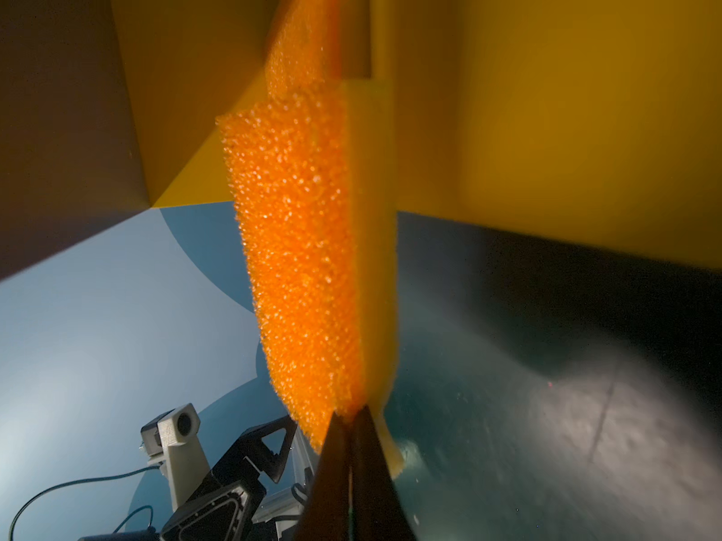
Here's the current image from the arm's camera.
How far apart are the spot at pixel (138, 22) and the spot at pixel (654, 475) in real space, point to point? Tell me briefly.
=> About 316 mm apart.
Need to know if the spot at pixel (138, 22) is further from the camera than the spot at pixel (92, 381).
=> no
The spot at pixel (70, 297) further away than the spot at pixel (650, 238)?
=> yes
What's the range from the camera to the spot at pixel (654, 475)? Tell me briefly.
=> It's about 78 mm away.
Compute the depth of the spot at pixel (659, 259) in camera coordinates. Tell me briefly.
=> 67 mm.
